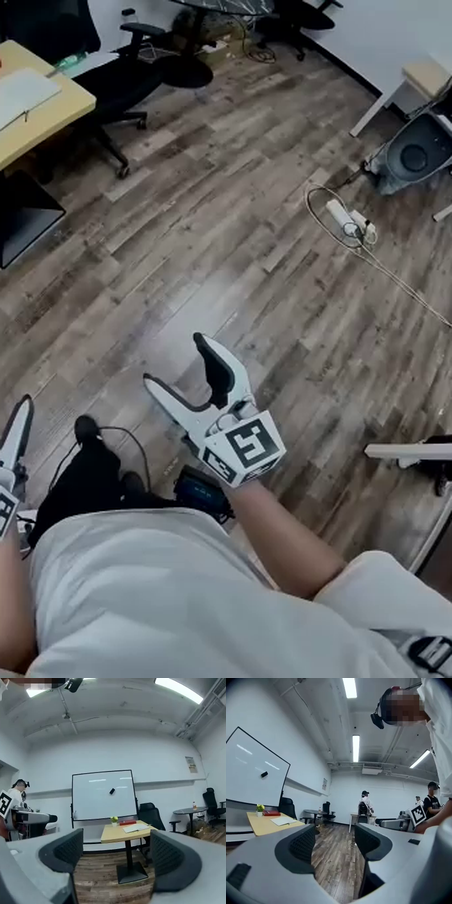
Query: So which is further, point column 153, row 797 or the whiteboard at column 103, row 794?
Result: Point column 153, row 797.
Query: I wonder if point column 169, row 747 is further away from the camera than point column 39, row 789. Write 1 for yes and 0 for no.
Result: 1
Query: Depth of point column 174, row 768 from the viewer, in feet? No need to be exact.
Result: 6 feet.
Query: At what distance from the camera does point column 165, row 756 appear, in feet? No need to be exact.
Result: 6 feet.
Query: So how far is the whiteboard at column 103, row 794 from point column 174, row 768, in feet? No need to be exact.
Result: 6 feet.
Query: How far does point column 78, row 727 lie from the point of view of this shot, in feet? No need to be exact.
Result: 6 feet.
